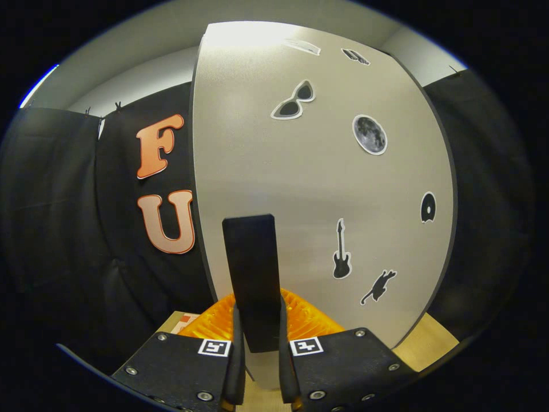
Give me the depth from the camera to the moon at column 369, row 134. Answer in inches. In camera coordinates, the moon at column 369, row 134 has a depth of 6.3 in.
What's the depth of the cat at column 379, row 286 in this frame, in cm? Seen from the camera, the cat at column 379, row 286 lies at a depth of 17.7 cm.
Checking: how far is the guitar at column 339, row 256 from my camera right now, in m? The z-distance from the camera to the guitar at column 339, row 256 is 0.168 m.
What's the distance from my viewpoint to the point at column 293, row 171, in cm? The camera is separated from the point at column 293, row 171 by 15.8 cm.
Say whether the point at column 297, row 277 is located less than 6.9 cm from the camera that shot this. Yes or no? No
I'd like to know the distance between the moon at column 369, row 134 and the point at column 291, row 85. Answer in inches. The actual distance between the moon at column 369, row 134 and the point at column 291, row 85 is close to 3.8 in.
